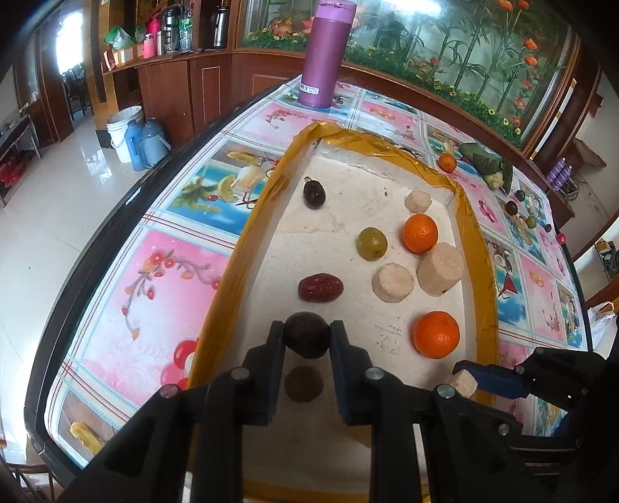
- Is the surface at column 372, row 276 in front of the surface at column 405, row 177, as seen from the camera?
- Yes.
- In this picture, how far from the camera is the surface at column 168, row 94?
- About 92.9 centimeters.
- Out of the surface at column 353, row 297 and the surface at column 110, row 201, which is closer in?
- The surface at column 353, row 297 is nearer the lens.
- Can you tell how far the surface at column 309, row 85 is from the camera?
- Close to 31.6 centimeters.
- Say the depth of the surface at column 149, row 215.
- Estimated at 17.3 centimeters.
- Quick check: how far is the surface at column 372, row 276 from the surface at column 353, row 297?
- They're about 2.6 centimeters apart.
